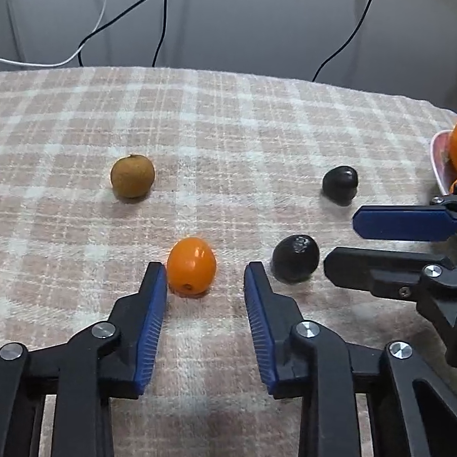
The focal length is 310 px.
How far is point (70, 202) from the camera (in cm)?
17.4
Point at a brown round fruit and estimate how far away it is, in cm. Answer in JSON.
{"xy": [132, 177], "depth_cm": 17.1}
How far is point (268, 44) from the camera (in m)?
0.420
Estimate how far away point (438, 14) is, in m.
0.347
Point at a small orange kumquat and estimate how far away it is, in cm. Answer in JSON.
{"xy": [192, 265], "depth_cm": 14.0}
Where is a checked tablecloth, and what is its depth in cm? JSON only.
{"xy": [9, 210], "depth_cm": 16.4}
